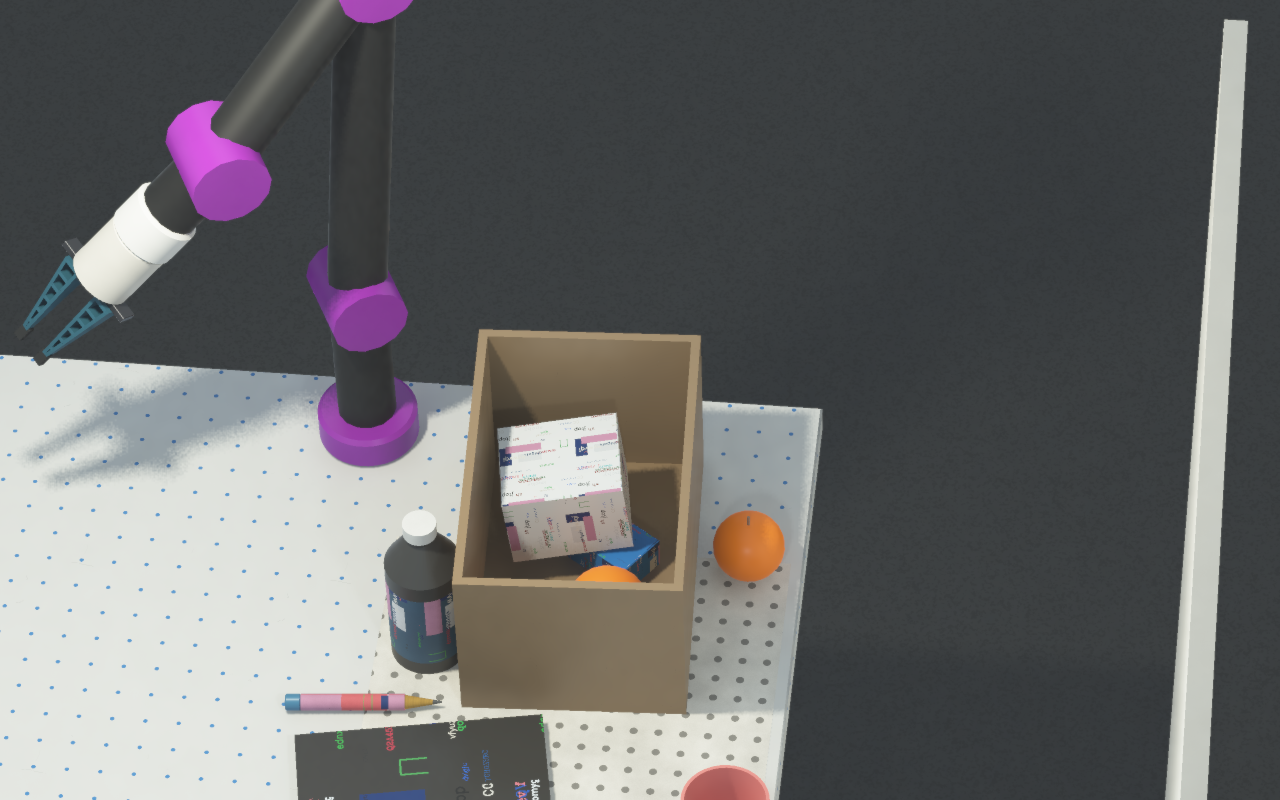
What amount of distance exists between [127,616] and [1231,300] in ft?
3.60

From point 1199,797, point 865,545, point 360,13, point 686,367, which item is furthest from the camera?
point 865,545

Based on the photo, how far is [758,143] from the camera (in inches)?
247.59

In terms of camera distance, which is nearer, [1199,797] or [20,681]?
[1199,797]

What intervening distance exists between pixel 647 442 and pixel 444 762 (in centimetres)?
39.7

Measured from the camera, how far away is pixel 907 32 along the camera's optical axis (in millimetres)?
6404

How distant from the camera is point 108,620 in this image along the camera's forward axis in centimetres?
494.4

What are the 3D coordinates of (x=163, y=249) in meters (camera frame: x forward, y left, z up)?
(4.734, 0.412, 0.130)

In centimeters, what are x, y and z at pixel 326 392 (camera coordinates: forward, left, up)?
(507.7, 29.0, 0.7)

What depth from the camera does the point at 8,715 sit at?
191.88 inches

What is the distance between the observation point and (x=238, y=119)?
4672mm

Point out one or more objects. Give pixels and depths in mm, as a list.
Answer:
- box [564, 487]: 4888 mm
- bottle [421, 596]: 4813 mm

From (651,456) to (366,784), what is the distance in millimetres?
452

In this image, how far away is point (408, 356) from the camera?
6.08 meters

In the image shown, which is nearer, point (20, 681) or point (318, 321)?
point (20, 681)

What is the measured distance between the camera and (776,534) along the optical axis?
4.93m

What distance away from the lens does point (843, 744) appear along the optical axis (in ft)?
18.70

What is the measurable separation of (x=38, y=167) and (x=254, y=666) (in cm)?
151.6
